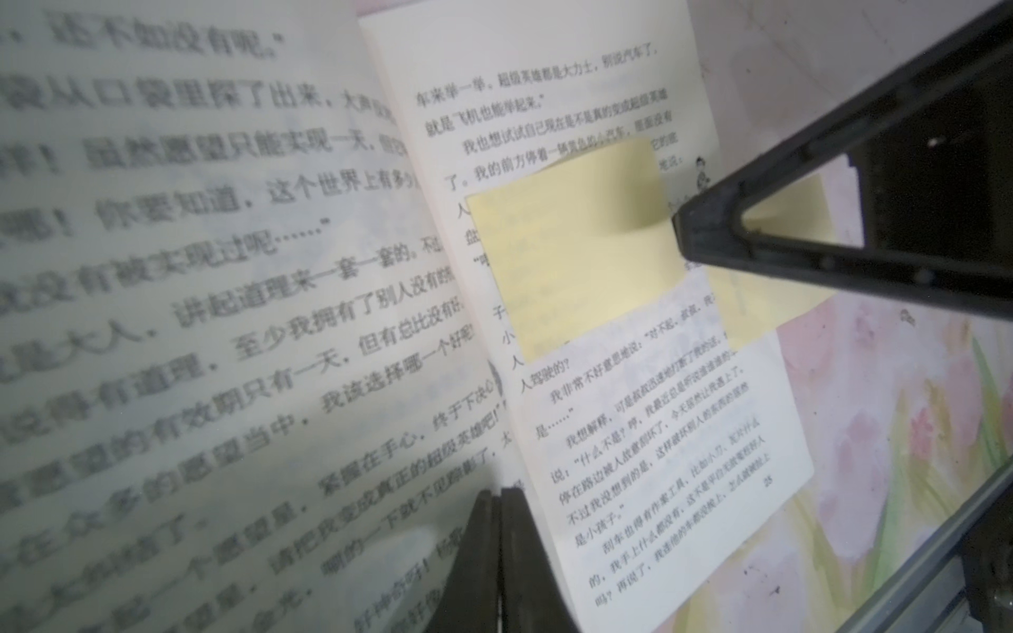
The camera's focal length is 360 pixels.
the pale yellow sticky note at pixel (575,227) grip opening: 52 millimeters
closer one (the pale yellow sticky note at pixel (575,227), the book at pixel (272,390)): the book
